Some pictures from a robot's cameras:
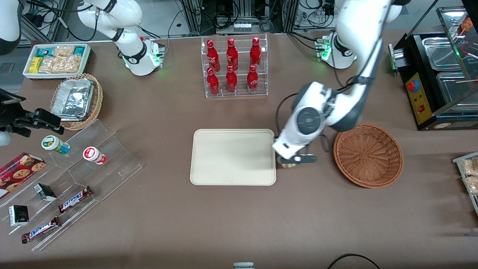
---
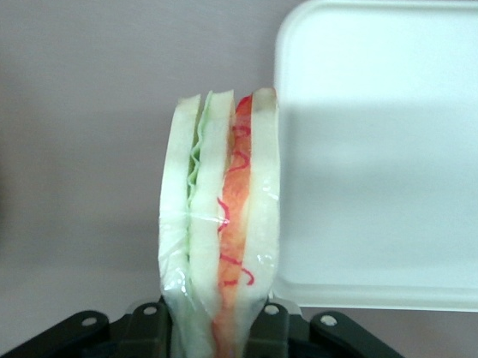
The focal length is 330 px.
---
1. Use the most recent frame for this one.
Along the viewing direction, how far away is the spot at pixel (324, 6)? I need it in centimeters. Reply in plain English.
The spot at pixel (324, 6) lies at roughly 24.0 cm from the camera.
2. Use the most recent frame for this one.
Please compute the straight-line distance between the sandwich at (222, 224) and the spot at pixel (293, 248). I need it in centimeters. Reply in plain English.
The segment joining the sandwich at (222, 224) and the spot at pixel (293, 248) has a length of 19.9 cm.
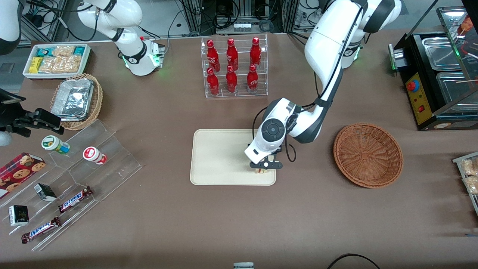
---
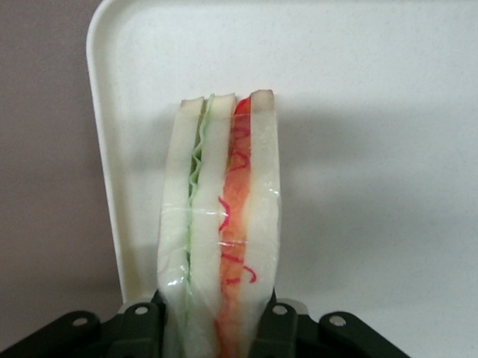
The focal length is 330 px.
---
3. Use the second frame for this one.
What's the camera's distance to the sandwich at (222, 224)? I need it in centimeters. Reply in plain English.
Measured from the camera, the sandwich at (222, 224) is 12.5 cm away.
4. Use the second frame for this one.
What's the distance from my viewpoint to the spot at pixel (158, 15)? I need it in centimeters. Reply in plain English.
From the lens, the spot at pixel (158, 15) is about 25.1 cm away.
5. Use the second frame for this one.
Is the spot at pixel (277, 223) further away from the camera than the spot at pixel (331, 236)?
No
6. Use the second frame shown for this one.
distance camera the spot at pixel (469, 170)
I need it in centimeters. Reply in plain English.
The spot at pixel (469, 170) has a depth from the camera of 27.9 cm.
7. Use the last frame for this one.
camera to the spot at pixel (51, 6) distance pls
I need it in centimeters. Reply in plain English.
The spot at pixel (51, 6) sits 16.6 cm from the camera.
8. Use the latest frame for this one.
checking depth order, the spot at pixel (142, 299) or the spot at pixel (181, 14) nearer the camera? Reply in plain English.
The nearer to the camera, of the spot at pixel (142, 299) and the spot at pixel (181, 14), is the spot at pixel (142, 299).
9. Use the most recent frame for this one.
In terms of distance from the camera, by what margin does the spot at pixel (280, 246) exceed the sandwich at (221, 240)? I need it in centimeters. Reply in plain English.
The spot at pixel (280, 246) is more remote from the camera than the sandwich at (221, 240) by 7.9 cm.
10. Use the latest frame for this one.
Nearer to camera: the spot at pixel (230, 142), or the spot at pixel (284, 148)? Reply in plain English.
When the spot at pixel (230, 142) and the spot at pixel (284, 148) are compared by distance to the camera, the closer is the spot at pixel (230, 142).
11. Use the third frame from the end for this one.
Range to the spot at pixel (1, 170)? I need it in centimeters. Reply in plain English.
The spot at pixel (1, 170) is at a depth of 29.8 cm.
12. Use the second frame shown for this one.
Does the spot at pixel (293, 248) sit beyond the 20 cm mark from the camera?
Yes
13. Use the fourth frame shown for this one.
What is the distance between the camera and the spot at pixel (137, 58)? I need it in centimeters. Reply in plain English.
Relative to the camera, the spot at pixel (137, 58) sits at a depth of 16.9 cm.
